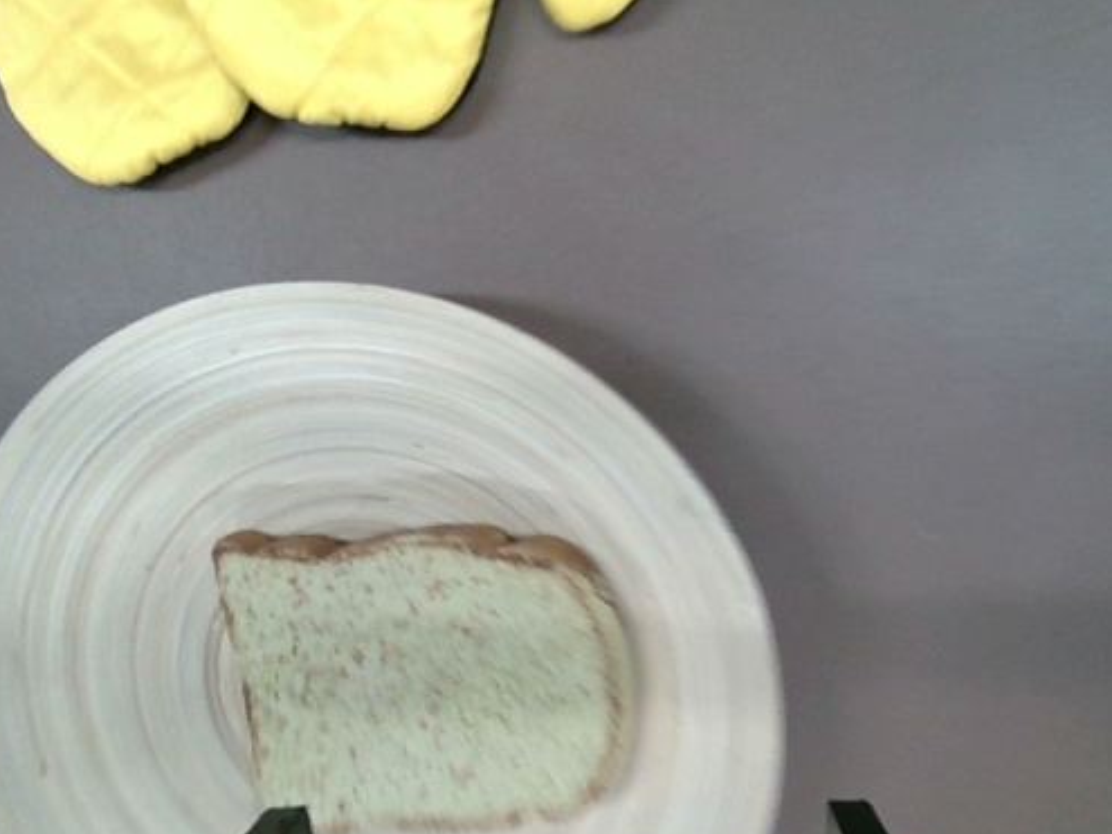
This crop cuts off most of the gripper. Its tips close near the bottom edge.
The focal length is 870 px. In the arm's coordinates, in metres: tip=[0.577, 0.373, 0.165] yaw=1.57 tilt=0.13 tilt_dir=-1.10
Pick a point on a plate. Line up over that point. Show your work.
Plate: pixel (106, 567)
Where the gripper would land: (635, 616)
Error right in the image ≈ -0.185 m
Error up in the image ≈ 0.014 m
Image right, in the arm's axes = (cos(yaw), sin(yaw)) = (cos(1.57), sin(1.57)) = (0.001, 1.000)
Image up, in the arm's axes = (-sin(yaw), cos(yaw)) = (-1.000, 0.001)
Move = error right × image right + error up × image up = -0.185 × (0.001, 1.000) + 0.014 × (-1.000, 0.001) = (-0.014, -0.185) m
Target = tip + move = (0.577, 0.373) + (-0.014, -0.185) = (0.563, 0.188) m
Length of the move = √((-0.014)² + (-0.185)²) = 0.186 m
Already lined up (within 0.02 m)? 0.186 ≥ 0.02, so no
